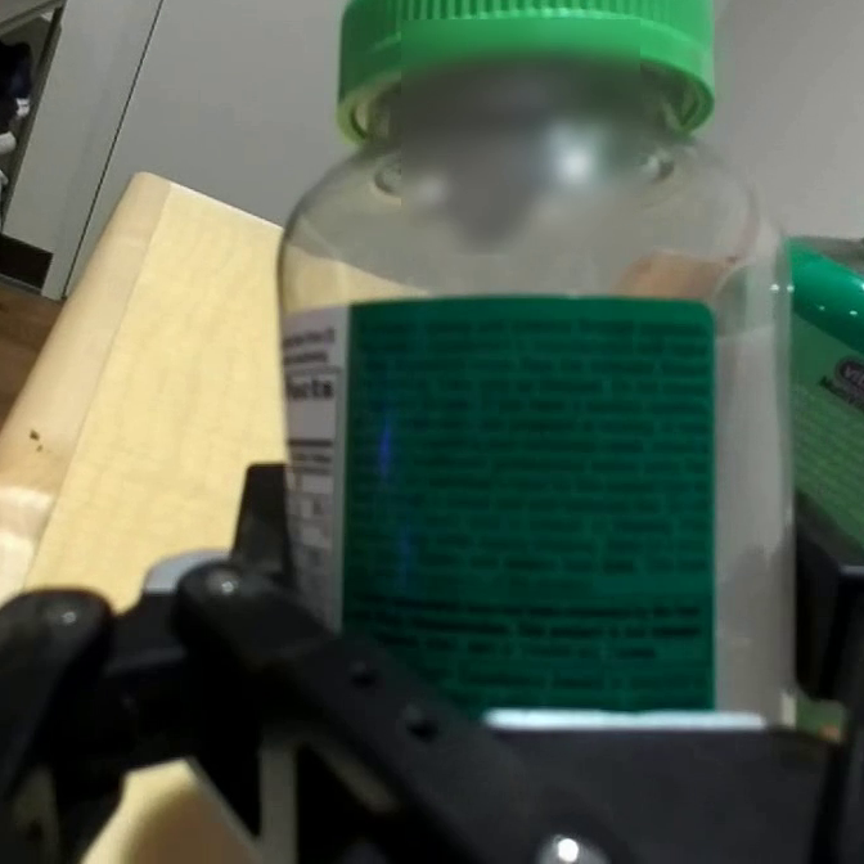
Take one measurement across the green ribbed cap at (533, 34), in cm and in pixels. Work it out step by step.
Real size ~ 5.3 cm
Edge pixels: (341, 41), (712, 29)
Size in the image = sqrt((712 - 341)**2 + (41 - 29)**2) = 371 px
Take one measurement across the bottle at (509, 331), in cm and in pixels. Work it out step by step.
Real size ~ 6.7 cm
Edge pixels: (282, 336), (784, 325)
Size in the image = sqrt((784 - 282)**2 + (336 - 325)**2) = 502 px
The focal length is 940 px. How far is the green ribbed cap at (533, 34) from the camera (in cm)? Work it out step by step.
Depth = focal length * real size / size in the image = 940 * 5.3 / 371 = 13.4 cm
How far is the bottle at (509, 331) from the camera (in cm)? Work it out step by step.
Depth = focal length * real size / size in the image = 940 * 6.7 / 502 = 12.5 cm
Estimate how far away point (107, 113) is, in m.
2.091
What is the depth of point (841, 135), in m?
1.514
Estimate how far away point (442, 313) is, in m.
0.115
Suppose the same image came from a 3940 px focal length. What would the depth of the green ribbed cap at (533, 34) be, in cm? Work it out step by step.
Depth = focal length * real size / size in the image = 3940 * 5.3 / 371 = 56.3 cm
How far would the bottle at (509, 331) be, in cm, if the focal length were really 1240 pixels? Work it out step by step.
Depth = focal length * real size / size in the image = 1240 * 6.7 / 502 = 16.5 cm
